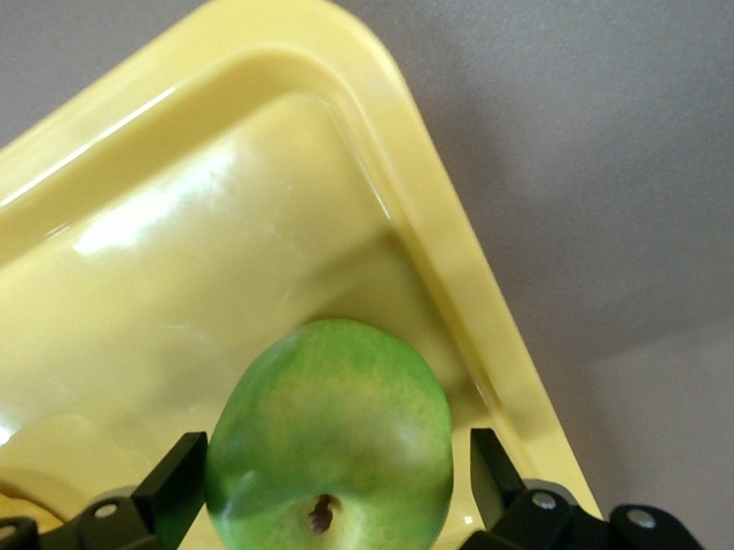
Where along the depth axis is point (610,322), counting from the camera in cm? Its depth is about 16.4cm.
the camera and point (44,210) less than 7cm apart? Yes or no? no
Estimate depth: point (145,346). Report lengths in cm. 18.6cm or so.
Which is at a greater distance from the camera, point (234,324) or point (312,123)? Point (234,324) is the more distant one.
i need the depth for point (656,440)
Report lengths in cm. That's 18.5cm.
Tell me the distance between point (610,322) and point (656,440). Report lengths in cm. approx 6.4cm
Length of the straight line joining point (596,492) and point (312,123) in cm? Roughly 20.0cm.
